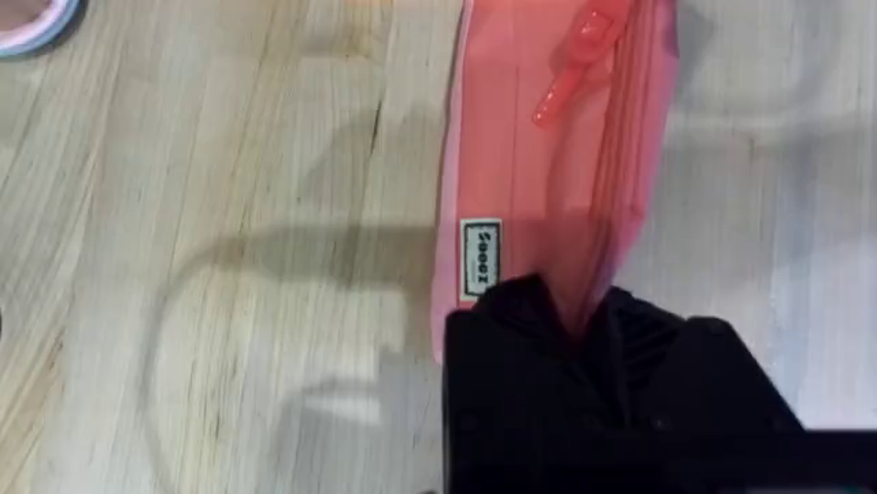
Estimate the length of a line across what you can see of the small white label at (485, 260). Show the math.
Real size ~ 1.7 cm
Endpoints: (461, 260), (499, 260)
Apparent size = 499 - 461 = 38 px
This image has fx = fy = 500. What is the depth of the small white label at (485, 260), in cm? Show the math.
Distance from the camera = focal length * real size / apparent size = 500 * 1.7 / 38 = 22.4 cm
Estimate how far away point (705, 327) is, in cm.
15.8
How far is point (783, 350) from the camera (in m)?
0.273
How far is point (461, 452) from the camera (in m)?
0.111
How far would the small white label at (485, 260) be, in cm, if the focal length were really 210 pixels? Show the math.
Distance from the camera = focal length * real size / apparent size = 210 * 1.7 / 38 = 9.4 cm
